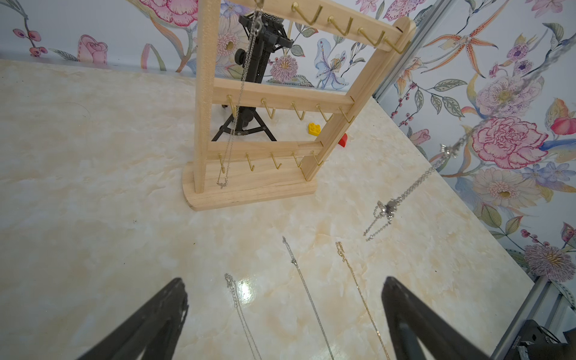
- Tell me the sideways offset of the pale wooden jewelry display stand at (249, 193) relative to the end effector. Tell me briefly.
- 6.2 cm to the left, approximately.
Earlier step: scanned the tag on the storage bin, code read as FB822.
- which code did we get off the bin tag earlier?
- The bin tag code was FB822.
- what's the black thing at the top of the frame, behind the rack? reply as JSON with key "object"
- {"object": "black device on a small tripod"}
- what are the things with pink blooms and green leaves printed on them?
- floral-patterned wall panels
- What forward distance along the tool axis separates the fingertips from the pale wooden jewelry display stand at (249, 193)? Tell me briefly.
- Looks like 23.5 cm.
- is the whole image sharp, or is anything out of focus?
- The table and background are fairly clear, but the dark gripper fingers at the bottom edge are blurry.
